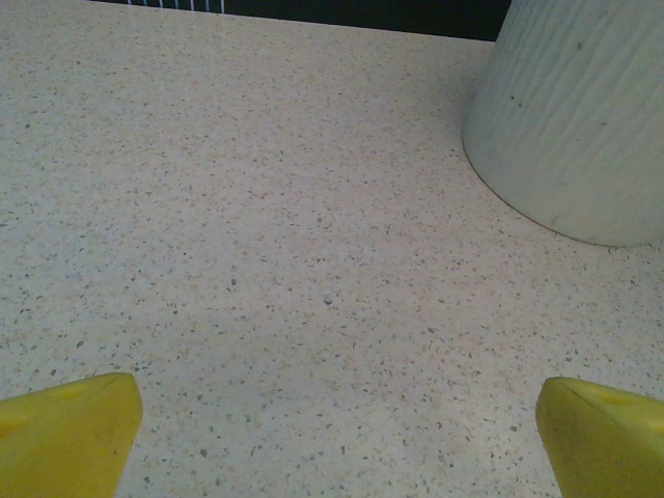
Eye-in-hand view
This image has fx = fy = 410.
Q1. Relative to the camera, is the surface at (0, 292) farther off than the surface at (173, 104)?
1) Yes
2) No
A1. 2) No

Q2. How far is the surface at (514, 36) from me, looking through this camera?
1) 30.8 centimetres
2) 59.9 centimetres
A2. 1) 30.8 centimetres

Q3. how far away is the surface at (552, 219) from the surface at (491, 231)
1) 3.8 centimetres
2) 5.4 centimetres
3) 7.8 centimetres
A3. 2) 5.4 centimetres

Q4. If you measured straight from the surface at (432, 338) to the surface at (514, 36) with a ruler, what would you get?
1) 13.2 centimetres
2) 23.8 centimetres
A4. 2) 23.8 centimetres

